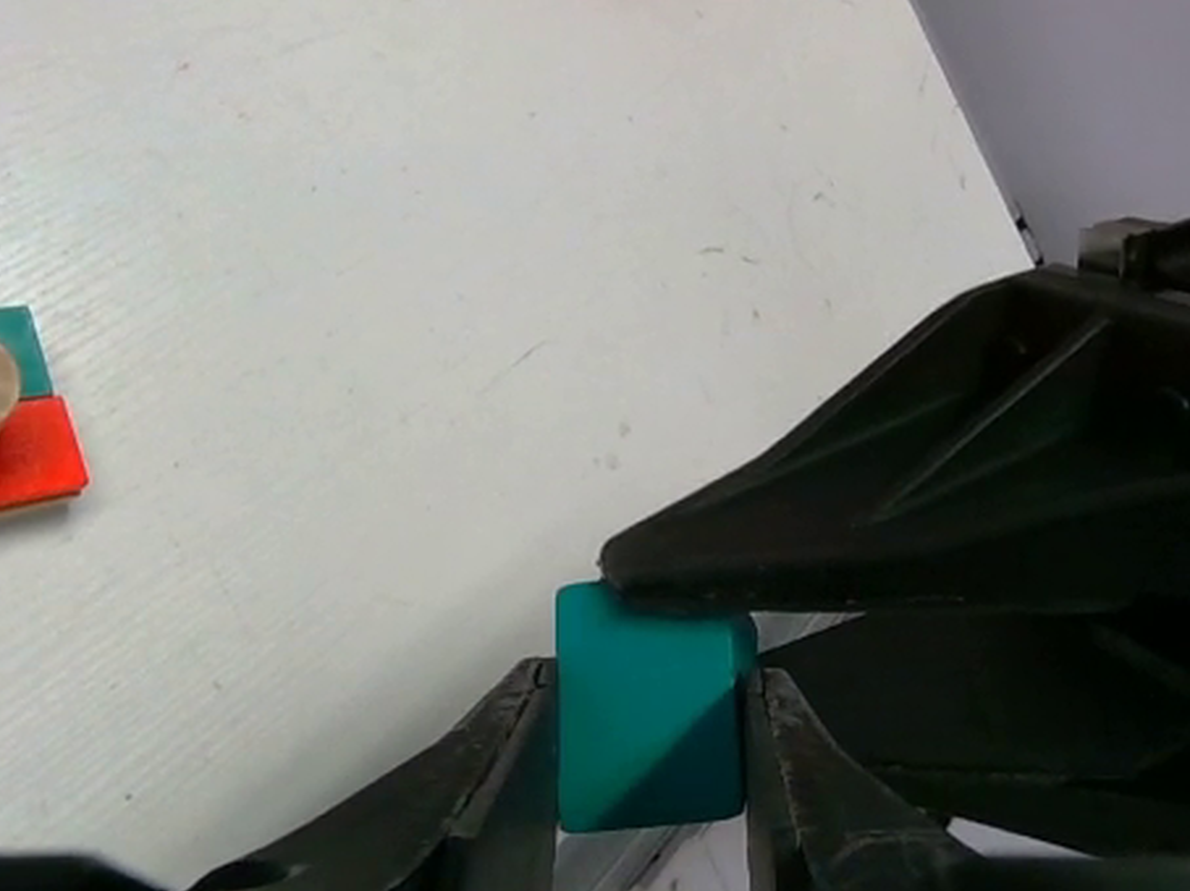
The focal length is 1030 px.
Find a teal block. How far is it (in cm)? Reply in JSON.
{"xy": [646, 682], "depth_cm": 14.5}
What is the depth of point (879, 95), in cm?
56.1
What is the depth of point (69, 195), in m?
0.313
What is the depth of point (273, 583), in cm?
34.4
